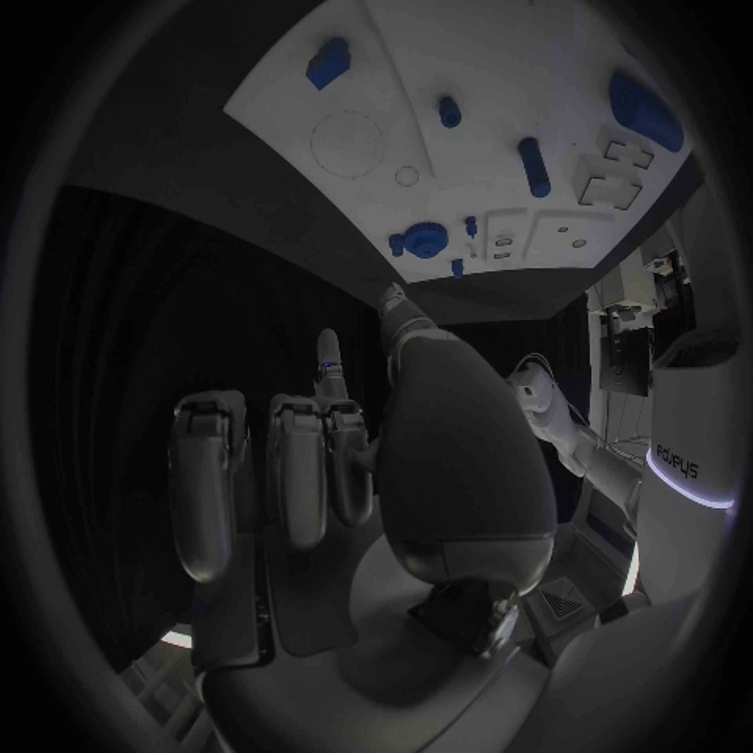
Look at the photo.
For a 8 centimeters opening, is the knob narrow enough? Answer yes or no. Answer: yes
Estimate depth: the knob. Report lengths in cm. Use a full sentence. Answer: From the viewpoint of this photo, the knob is 24.7 centimeters away.
